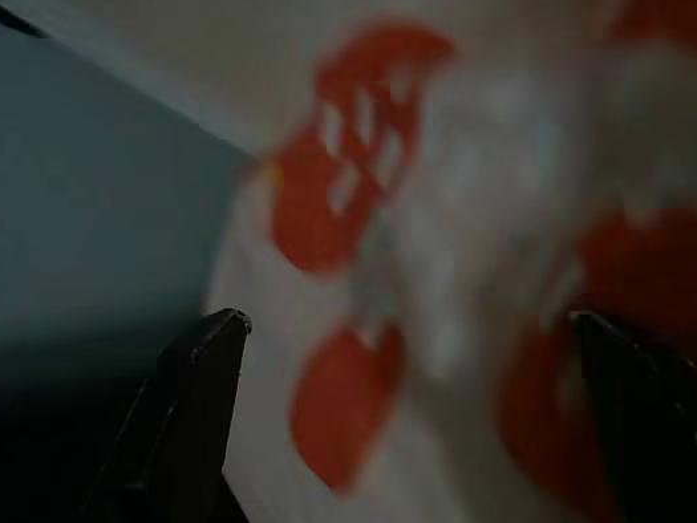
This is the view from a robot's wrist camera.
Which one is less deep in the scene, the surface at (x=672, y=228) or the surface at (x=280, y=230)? the surface at (x=672, y=228)
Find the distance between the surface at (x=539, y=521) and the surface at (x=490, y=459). 15 mm
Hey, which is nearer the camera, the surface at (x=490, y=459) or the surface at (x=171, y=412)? the surface at (x=171, y=412)
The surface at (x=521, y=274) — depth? 112 mm
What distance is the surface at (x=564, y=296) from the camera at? 106 mm
